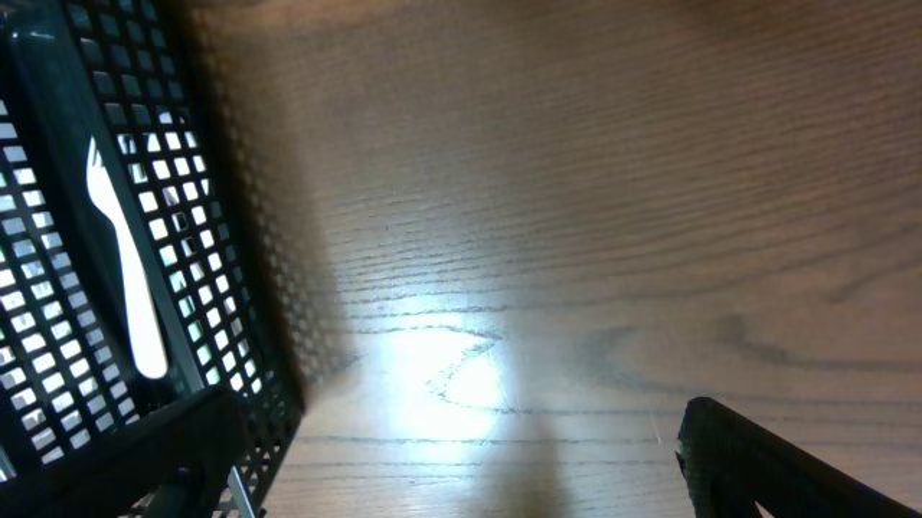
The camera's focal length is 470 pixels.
The white fork @ column 149, row 353 sideways from the fingers: how far in cm?
=> 20 cm to the left, approximately.
How much more forward travel do the fingers need to be level with the white fork @ column 149, row 353 in cm?
=> 17 cm forward.
Which way is the black basket @ column 97, row 87 from the gripper, left or right?
=> Left!
How far forward is the black basket @ column 97, row 87, measured from the fingertips along where the gripper points in cm?
=> That'd be 11 cm.
